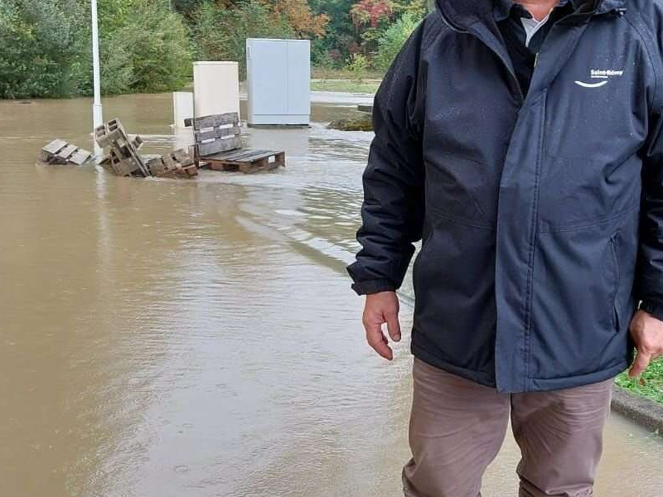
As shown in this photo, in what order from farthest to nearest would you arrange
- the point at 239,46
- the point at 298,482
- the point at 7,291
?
1. the point at 239,46
2. the point at 7,291
3. the point at 298,482

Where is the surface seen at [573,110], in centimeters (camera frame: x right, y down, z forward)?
(56, -32, 213)

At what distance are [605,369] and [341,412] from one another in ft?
7.51

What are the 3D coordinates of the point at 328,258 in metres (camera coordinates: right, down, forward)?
(-0.02, 0.08, 7.82)

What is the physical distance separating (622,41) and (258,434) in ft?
8.48

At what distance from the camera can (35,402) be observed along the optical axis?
4.50 metres

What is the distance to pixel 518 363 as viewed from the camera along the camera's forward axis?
2.19 m

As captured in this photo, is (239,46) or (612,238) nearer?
(612,238)

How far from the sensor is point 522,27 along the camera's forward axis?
226 cm

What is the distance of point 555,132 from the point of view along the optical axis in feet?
6.93

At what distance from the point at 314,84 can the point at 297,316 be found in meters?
42.5

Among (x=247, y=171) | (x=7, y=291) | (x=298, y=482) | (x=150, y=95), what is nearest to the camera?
(x=298, y=482)

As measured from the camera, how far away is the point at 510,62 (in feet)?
7.15

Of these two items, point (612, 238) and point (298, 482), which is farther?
point (298, 482)

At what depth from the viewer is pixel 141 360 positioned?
16.8ft

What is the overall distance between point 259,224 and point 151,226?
3.39 feet

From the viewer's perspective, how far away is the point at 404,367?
5.09 m

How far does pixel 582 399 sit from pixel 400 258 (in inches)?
24.8

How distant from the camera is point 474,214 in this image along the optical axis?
220 centimetres

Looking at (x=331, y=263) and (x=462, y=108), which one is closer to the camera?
(x=462, y=108)

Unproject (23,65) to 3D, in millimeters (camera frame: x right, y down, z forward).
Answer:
(-8703, -5188, 26881)

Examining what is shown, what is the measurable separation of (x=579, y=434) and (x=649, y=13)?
1.04 m

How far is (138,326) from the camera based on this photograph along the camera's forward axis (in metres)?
5.74
